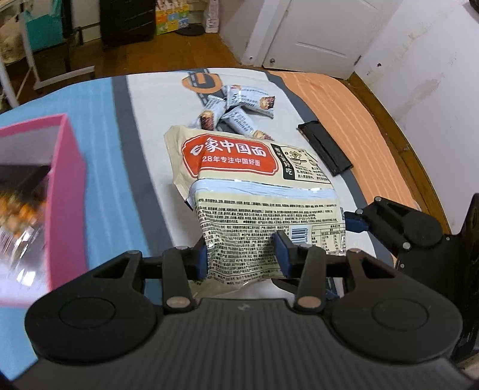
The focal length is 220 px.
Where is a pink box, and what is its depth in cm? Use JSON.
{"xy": [63, 202], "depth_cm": 17.2}
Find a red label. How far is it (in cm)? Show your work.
Location: (213, 152)
Edges: (182, 155), (271, 152)
Span in pixels = √((271 - 182)² + (155 - 152)²) = 89 px
Real span ≈ 7.1 cm
Distance = focal length · real span / span in pixels = 220 · 7.1 / 89 = 17.6 cm
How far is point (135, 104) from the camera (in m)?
0.346
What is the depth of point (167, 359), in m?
0.038
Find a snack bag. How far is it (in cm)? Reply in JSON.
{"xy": [247, 188], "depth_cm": 15.8}
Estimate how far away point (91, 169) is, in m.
0.270
